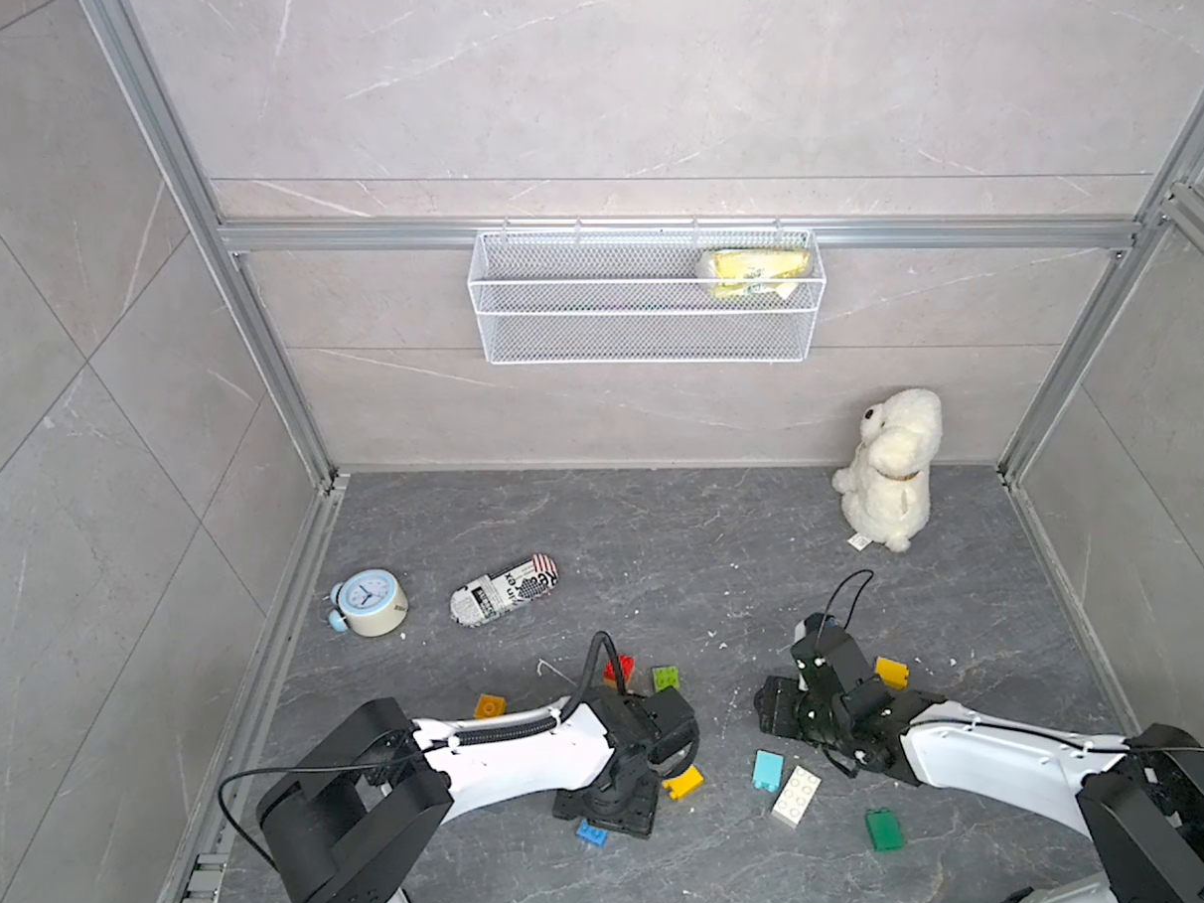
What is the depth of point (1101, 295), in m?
1.00
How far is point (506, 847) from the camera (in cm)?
84.3
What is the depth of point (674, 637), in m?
1.02
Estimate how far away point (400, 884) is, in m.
0.48
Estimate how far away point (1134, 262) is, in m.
0.95
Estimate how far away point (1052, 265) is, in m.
0.99
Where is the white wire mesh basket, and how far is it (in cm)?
(696, 295), 91.8 cm
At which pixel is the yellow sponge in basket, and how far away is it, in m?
(742, 271), 0.864 m
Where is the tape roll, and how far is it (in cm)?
(372, 604), 101.0 cm
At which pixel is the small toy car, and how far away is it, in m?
(487, 598), 1.026 m
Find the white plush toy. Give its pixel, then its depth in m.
(886, 489), 1.066 m
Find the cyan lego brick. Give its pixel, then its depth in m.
(769, 767), 0.892 m
